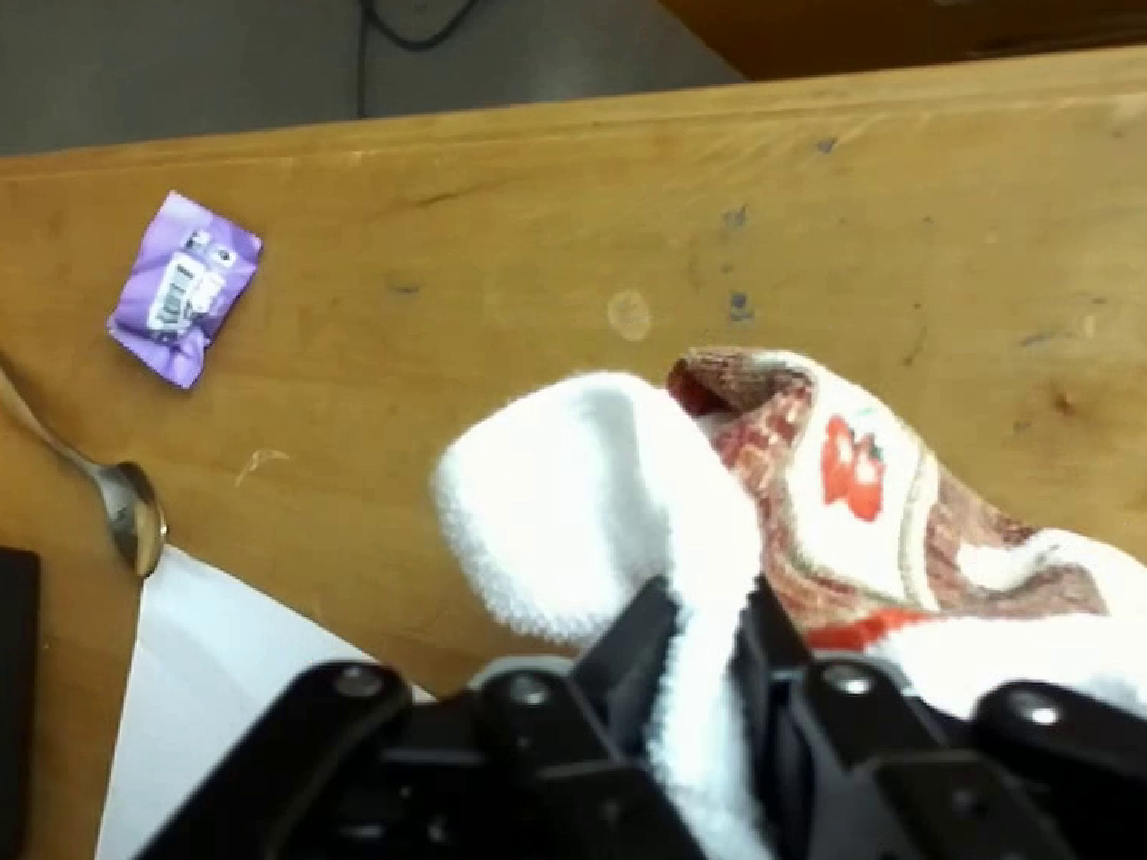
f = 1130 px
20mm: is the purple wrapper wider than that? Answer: yep
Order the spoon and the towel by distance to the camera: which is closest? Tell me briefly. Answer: It looks like the towel is nearer.
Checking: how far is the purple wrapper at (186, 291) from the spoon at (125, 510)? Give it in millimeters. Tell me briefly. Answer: Close to 104mm.
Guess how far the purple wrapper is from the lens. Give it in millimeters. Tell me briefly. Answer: About 449mm from the camera.
